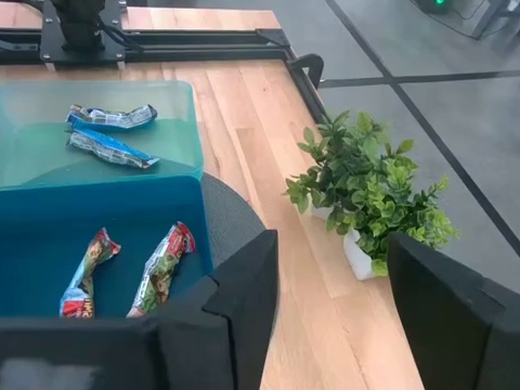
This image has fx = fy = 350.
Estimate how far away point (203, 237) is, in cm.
43.4
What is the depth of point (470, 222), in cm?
175.5
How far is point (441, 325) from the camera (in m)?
0.072
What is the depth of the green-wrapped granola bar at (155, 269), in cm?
39.7
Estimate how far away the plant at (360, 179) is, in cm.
42.3
